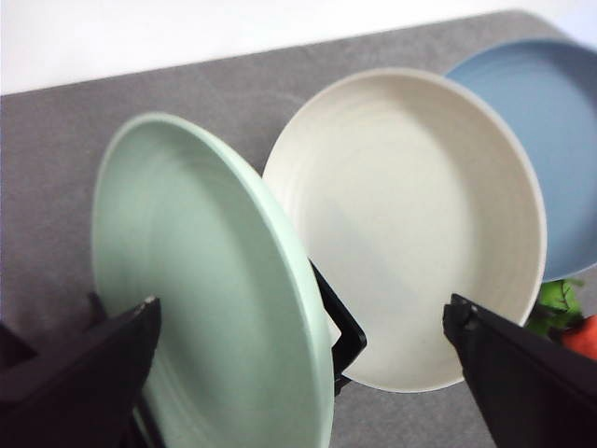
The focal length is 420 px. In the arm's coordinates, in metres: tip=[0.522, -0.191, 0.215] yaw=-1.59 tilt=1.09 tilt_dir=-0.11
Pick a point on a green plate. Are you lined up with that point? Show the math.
Green plate: pixel (191, 232)
Spot straight below the gripper: (282, 379)
Error right in the image ≈ -0.052 m
Error up in the image ≈ 0.083 m
Image right, in the arm's axes = (cos(yaw), sin(yaw)) = (cos(-1.59), sin(-1.59)) = (-0.019, -1.000)
Image up, in the arm's axes = (-sin(yaw), cos(yaw)) = (1.000, -0.019)
Move = error right × image right + error up × image up = -0.052 × (-0.019, -1.000) + 0.083 × (1.000, -0.019) = (0.084, 0.050) m
Target = tip + move = (0.522, -0.191) + (0.084, 0.050) = (0.606, -0.141) m
Length of the move = √(0.084² + 0.050²) = 0.098 m
Lined up (within 0.02 m)? 0.098 ≥ 0.02, so no
